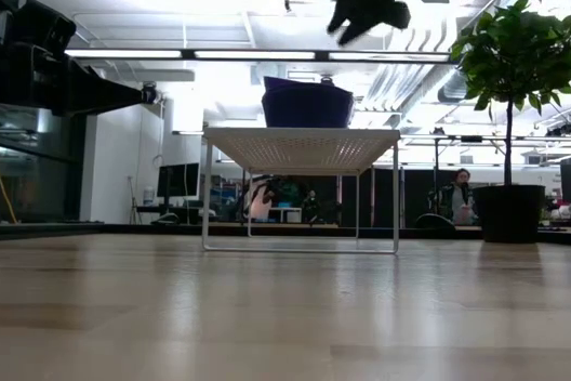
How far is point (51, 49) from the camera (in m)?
0.398
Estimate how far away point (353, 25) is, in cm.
49.2
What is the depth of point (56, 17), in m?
0.376
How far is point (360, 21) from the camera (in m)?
0.488
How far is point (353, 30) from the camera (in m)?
0.489
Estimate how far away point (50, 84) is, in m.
0.360
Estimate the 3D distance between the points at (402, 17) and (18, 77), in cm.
45.8
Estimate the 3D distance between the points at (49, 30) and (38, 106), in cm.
10.2
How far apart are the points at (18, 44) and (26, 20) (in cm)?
8.4
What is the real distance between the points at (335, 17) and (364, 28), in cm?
4.8
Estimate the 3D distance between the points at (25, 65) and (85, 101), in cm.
7.2
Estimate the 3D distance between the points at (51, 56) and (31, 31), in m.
0.036
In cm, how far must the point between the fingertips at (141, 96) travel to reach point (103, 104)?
4.4
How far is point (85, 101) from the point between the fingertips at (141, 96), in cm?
5.9
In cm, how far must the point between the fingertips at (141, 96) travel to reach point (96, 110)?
6.1
